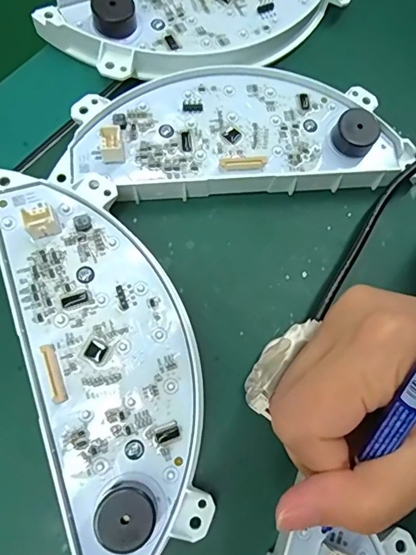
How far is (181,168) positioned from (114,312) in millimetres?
76

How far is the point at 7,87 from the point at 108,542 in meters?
0.22

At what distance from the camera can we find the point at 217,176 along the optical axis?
21.8 centimetres

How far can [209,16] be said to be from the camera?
0.798 feet

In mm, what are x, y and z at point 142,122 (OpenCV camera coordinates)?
(-32, -75, 223)

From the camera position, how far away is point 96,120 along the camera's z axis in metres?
0.22

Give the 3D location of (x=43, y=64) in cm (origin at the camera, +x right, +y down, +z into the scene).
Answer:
(-8.6, -11.2, 24.4)

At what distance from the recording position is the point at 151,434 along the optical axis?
0.18 metres

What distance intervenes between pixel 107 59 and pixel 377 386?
0.20 metres

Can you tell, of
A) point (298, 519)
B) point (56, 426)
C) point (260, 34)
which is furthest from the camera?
point (260, 34)

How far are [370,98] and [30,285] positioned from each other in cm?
19.0

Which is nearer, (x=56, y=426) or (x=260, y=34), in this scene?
(x=56, y=426)

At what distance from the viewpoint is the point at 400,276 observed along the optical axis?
0.22 meters

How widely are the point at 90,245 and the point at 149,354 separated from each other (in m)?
0.05

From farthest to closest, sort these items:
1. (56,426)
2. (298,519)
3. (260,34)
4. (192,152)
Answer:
(260,34)
(192,152)
(56,426)
(298,519)

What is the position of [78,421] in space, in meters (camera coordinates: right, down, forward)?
(-0.049, 0.055, 0.178)

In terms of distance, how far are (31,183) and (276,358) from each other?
12.9 cm

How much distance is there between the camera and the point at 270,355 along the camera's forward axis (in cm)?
19.6

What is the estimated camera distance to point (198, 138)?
0.22m

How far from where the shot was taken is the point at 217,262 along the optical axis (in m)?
0.22

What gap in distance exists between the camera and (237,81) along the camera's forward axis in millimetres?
232

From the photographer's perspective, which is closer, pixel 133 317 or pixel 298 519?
pixel 298 519

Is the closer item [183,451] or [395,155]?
[183,451]
